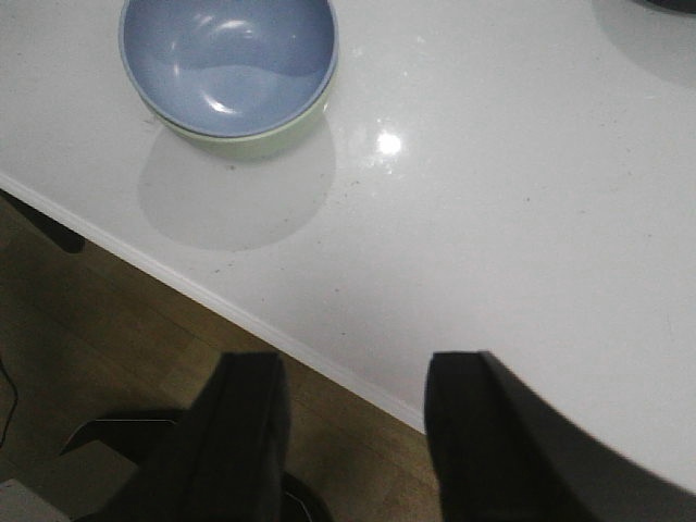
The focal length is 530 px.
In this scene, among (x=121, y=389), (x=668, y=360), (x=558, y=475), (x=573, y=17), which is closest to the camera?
(x=558, y=475)

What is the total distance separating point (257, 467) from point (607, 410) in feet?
0.98

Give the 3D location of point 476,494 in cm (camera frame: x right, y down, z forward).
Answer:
(1.8, 3.4, 7.5)

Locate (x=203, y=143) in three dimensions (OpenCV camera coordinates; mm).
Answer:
(-88, -66, 335)

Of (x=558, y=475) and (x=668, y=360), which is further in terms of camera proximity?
(x=668, y=360)

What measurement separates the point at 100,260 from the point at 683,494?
1.27m

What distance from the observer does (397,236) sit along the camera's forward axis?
361 mm

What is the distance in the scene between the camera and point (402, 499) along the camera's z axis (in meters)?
1.01

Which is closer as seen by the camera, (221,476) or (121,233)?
(221,476)

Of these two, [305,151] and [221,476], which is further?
[305,151]

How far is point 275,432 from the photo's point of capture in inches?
3.70

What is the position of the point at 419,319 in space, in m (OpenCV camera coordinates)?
(0.047, 0.045, 0.339)

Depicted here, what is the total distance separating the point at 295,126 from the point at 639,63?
10.86 inches

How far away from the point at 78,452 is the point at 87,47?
61.9 cm

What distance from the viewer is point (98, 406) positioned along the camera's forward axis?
3.520 feet

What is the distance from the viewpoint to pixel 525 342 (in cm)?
33.3

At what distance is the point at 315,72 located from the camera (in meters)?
0.37

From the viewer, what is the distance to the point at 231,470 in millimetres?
76

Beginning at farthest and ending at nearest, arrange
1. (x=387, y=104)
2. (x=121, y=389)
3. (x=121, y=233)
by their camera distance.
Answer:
(x=121, y=389)
(x=387, y=104)
(x=121, y=233)

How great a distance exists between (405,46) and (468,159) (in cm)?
11.2

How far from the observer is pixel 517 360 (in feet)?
1.08

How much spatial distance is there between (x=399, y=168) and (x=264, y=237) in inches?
4.24

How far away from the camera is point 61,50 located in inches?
16.84
